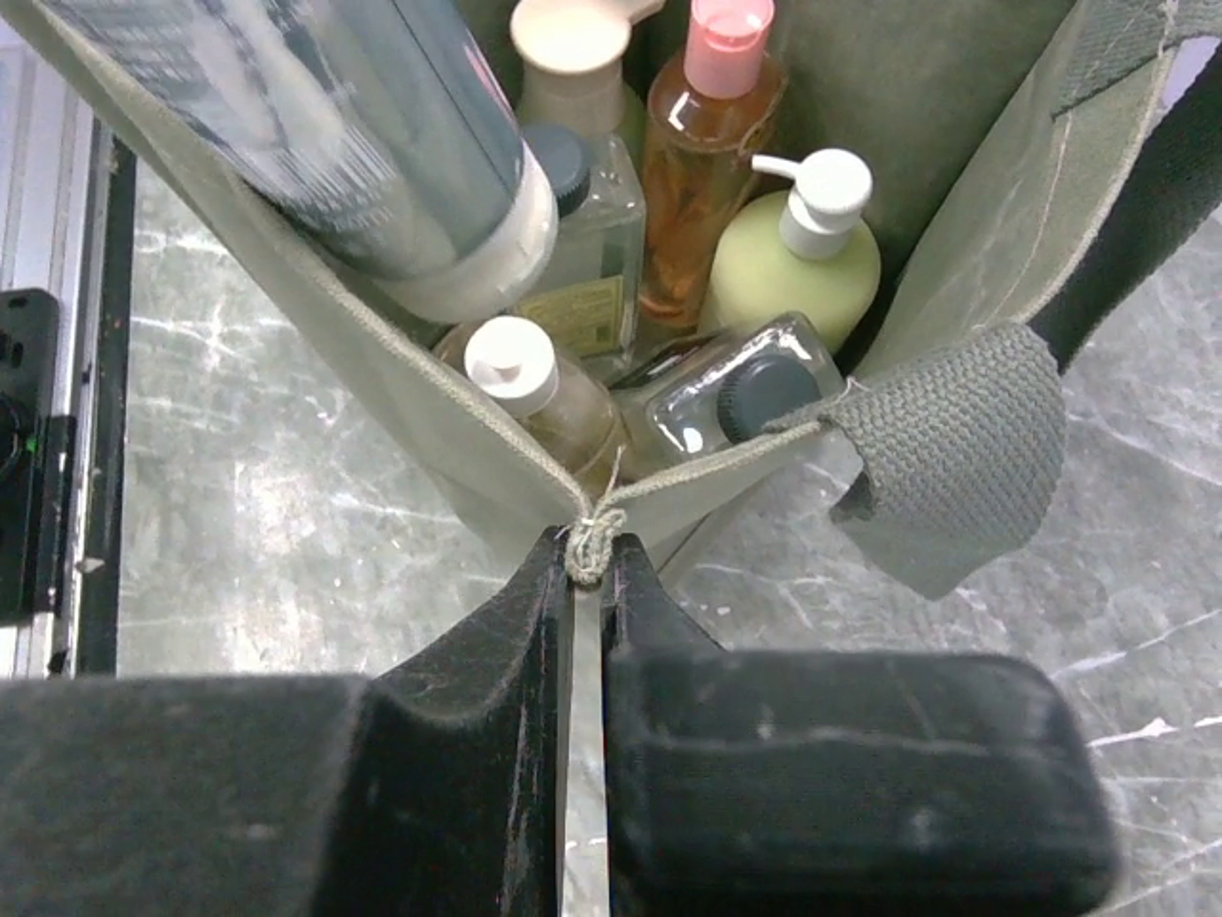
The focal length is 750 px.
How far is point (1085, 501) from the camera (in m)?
0.433
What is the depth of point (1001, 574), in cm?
41.8
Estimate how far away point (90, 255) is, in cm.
47.1
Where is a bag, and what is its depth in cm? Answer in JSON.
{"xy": [1079, 182], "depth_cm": 16.1}
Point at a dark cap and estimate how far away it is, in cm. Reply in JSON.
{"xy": [558, 148], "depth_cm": 27.9}
